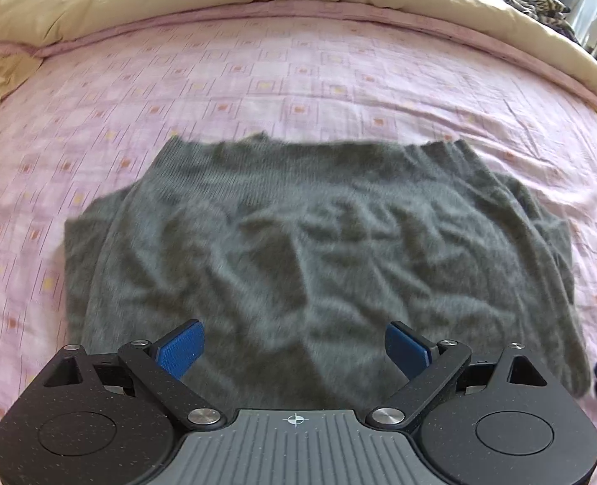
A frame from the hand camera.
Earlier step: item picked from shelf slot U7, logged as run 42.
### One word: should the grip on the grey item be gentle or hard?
Gentle

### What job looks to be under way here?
It looks like a garment is being folded or straightened out on a bed.

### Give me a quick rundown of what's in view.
A grey knit garment is spread out on a pink patterned sheet, with some wrinkles in it. Cream fabric runs along the far edge. The gripper's two open fingers with blue pads are at the bottom of the frame.

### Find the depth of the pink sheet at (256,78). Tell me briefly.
Depth: 33.1 cm.

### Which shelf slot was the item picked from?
It was picked from shelf slot U7.

